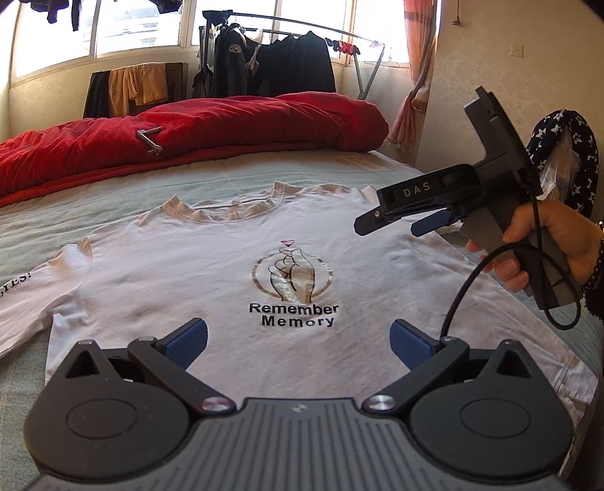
Depth ordering question: the rack near x=289, y=20 in front of the bed near x=113, y=196 relative to the camera?
A) No
B) Yes
A) No
Report the depth value at the surface at x=259, y=329.
A) 829 mm
B) 214 mm
C) 336 mm
D) 528 mm
B) 214 mm
Distance, the surface at x=492, y=226 to the surface at x=293, y=118?
A) 347 mm
B) 663 mm
B) 663 mm
